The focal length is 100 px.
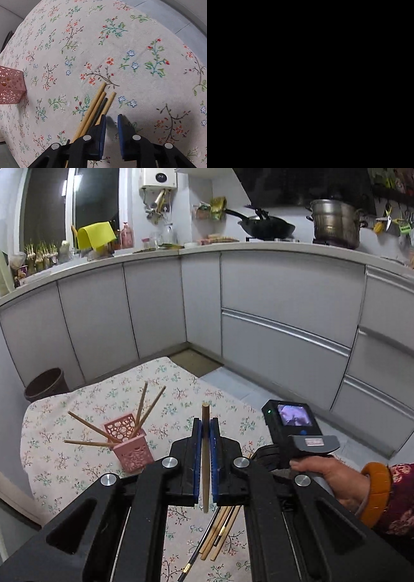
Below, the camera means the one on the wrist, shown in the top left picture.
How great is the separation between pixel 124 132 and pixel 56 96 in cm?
12.6

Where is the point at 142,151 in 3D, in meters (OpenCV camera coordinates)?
(0.025, 0.045, 0.055)

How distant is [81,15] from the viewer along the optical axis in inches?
6.79

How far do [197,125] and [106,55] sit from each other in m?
0.156

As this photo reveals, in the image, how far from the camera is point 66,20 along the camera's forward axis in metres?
0.187

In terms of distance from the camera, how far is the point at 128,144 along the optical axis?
68 mm

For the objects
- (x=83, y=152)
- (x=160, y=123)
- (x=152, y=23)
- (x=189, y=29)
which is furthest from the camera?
(x=189, y=29)

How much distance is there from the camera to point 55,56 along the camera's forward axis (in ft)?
0.573

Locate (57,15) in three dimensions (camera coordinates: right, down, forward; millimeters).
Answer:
(-122, -179, 206)

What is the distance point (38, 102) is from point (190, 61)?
0.869ft

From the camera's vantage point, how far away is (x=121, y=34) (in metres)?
0.137

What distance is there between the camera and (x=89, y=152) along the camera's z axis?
0.062m

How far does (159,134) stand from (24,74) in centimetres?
31.0

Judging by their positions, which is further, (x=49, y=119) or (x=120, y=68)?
(x=49, y=119)

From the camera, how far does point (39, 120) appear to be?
0.555ft

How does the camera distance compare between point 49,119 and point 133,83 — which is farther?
point 49,119

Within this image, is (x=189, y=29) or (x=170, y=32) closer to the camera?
(x=170, y=32)

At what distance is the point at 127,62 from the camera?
128mm

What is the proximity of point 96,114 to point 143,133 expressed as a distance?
0.064 meters

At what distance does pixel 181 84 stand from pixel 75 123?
0.152 meters

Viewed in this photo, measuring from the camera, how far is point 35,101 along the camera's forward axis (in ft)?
0.590

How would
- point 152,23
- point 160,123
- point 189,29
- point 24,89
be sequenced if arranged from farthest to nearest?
point 189,29, point 24,89, point 152,23, point 160,123

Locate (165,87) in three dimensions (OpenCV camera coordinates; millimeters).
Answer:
(73, 3, 108)
